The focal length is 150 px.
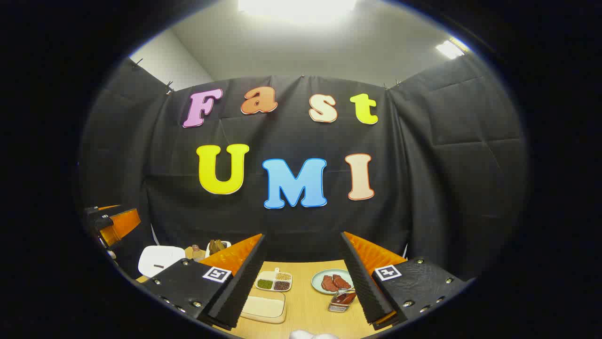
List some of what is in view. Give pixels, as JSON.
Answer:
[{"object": "small metal holder", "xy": [344, 298]}, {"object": "wooden table", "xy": [305, 310]}]

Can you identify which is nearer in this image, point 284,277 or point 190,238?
point 284,277

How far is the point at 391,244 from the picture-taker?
0.779 meters

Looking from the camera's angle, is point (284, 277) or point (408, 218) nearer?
point (284, 277)

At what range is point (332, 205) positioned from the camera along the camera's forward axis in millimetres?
857

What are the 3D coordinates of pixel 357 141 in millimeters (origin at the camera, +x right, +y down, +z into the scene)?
(365, -227, 920)

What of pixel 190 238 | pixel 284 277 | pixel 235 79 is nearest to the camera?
pixel 284 277

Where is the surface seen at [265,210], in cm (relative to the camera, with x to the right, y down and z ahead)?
(-20.4, 24.4, 81.8)

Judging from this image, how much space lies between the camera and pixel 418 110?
29.36 inches

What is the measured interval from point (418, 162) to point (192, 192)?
4.789 ft

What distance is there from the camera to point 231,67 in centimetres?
145.6

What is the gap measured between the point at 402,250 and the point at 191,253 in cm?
141.0

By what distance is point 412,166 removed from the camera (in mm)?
804

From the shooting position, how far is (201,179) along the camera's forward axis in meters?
0.763

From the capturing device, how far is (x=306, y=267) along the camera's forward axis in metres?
0.672

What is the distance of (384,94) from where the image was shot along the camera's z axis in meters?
1.016

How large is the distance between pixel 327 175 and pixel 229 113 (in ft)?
2.522
